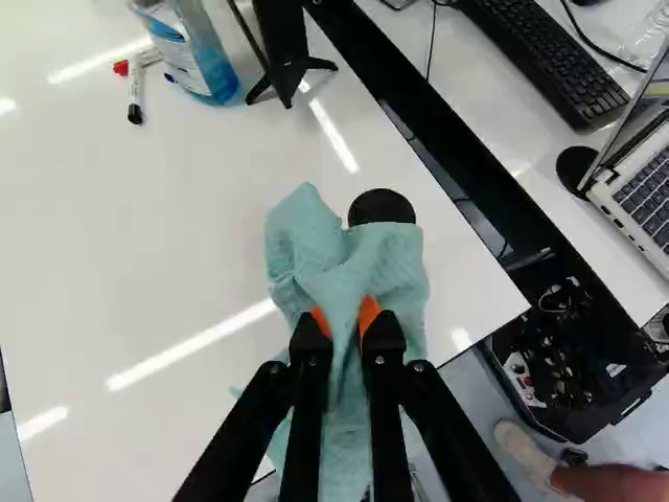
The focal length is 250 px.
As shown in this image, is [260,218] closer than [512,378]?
Yes

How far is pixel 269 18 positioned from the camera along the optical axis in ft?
0.800

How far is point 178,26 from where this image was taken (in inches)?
11.02

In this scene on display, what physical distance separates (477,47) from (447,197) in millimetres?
287

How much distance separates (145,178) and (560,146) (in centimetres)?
59.7

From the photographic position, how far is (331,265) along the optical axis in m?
0.150

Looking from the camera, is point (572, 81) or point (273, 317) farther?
point (572, 81)

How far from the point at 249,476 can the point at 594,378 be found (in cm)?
114.4

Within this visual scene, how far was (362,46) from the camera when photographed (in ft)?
1.468

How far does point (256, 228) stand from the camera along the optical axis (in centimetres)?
32.8

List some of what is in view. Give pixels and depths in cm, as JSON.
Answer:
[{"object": "round black disc", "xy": [381, 208], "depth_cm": 33.3}, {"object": "black stand", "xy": [284, 52], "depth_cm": 28.4}, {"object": "towel", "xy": [313, 257], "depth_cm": 15.2}]

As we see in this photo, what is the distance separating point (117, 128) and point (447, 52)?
536 mm

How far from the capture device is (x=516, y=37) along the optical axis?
37.4 cm

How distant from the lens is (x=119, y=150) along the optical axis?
0.364m

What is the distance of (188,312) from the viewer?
0.300 m

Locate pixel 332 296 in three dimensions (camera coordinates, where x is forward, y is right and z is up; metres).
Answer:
(0.136, -0.006, -0.019)

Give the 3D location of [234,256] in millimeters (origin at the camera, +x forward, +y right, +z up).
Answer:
(318, -140, 6)

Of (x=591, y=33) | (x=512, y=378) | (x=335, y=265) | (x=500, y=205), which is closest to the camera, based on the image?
(x=335, y=265)
